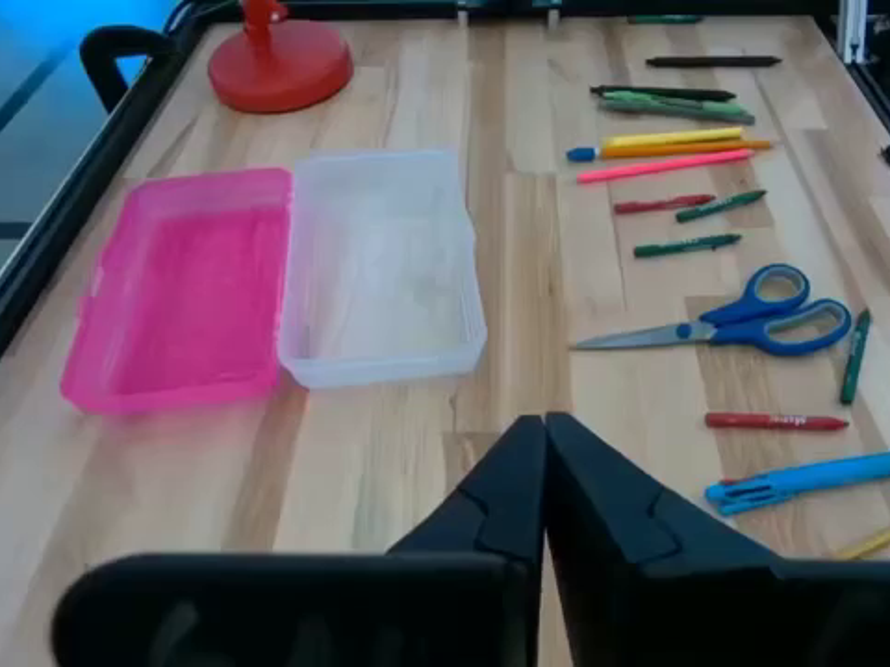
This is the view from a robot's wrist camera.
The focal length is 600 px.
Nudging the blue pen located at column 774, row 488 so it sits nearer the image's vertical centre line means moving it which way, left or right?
left

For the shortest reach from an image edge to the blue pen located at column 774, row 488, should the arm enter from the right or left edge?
right

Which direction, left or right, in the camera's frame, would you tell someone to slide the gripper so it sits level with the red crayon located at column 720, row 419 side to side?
right

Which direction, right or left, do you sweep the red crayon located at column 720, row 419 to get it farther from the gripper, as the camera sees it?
right

